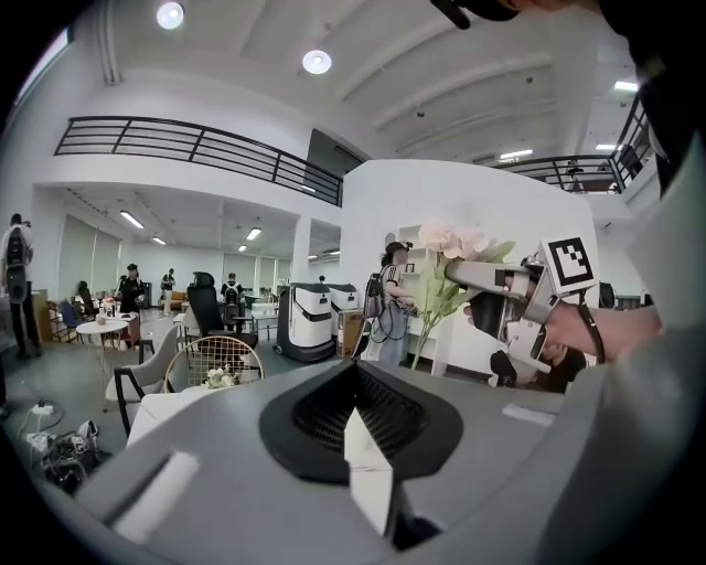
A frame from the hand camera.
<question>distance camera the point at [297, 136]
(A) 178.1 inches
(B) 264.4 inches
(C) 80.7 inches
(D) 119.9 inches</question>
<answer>(D) 119.9 inches</answer>
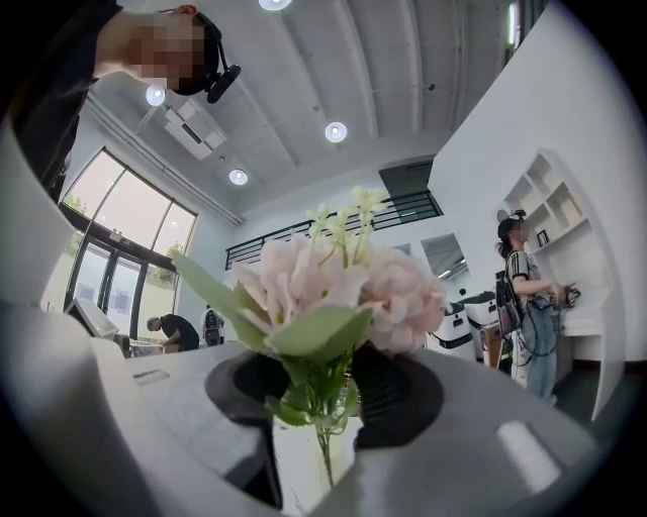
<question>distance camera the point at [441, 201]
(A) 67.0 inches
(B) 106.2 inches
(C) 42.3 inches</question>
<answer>(B) 106.2 inches</answer>
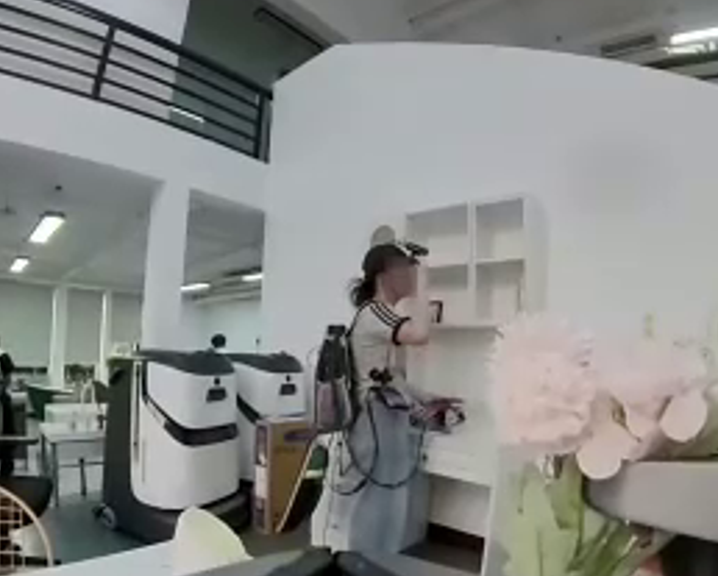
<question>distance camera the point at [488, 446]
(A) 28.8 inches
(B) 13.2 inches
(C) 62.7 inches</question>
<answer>(C) 62.7 inches</answer>
